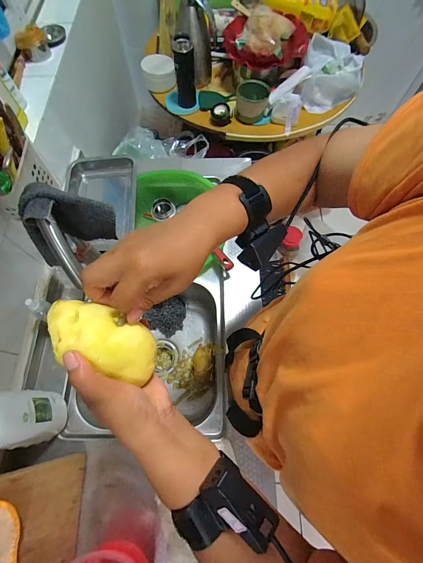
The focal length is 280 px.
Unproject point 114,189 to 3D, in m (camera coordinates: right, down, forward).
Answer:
(-0.299, -0.281, 0.845)

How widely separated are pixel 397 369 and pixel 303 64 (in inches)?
37.78

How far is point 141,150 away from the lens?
92.6 centimetres

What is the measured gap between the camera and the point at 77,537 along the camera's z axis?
1.702 feet

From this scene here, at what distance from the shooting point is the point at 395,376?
0.198 m

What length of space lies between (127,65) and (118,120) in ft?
0.818

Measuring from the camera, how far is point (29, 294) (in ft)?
2.099

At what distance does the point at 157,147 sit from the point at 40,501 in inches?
37.66

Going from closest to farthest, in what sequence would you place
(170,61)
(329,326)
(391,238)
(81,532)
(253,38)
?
1. (391,238)
2. (329,326)
3. (81,532)
4. (253,38)
5. (170,61)

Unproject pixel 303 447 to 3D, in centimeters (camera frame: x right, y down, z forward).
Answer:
(8.0, 14.7, 25.3)

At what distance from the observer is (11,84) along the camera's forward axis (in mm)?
611

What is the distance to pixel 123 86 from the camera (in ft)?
4.109

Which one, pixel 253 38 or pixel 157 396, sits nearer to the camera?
pixel 157 396

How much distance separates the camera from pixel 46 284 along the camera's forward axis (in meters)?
0.667

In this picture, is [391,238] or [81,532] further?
[81,532]

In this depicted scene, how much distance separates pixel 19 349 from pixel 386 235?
0.689 meters

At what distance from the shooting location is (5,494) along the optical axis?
15.87 inches

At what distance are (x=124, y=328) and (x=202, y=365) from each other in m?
0.553

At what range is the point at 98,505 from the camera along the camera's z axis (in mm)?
553

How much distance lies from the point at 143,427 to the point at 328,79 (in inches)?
40.83

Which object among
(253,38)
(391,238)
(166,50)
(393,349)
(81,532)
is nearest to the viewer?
(393,349)

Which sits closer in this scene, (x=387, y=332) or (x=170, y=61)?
(x=387, y=332)

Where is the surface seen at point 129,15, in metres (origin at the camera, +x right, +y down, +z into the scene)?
(-0.297, -0.957, 0.988)
